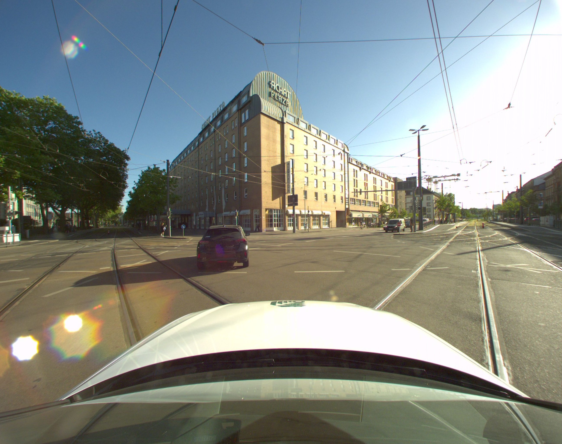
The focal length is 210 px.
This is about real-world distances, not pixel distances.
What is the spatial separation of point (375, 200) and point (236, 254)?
72.1 metres

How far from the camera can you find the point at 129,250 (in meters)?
13.8

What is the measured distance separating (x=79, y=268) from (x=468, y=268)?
13.3 m

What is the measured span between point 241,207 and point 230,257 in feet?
110

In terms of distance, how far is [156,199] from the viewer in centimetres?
2905

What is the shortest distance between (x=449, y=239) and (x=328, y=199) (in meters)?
34.1

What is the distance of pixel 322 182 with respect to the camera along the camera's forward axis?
1856 inches

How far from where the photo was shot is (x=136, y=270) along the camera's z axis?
7.26m

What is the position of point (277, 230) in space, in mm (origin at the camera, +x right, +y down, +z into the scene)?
(-1315, 1605, 36686)

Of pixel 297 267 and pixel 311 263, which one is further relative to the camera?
pixel 311 263

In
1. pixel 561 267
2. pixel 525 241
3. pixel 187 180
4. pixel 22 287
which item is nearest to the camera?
pixel 22 287

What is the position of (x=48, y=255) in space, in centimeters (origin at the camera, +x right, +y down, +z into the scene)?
(-1411, 203, 1252)

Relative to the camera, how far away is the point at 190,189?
6339 centimetres

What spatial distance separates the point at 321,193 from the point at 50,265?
4243cm

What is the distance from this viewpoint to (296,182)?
132 feet

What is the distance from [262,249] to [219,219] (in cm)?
3805

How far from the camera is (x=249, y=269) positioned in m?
6.69

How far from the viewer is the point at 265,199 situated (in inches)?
1354

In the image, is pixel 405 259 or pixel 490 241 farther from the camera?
pixel 490 241

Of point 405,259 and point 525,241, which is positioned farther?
point 525,241

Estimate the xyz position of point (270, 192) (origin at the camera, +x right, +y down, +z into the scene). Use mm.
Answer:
(-2502, -4724, 35311)

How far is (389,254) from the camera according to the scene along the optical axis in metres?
8.98

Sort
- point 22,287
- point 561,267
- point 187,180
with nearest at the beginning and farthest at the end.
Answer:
point 22,287, point 561,267, point 187,180
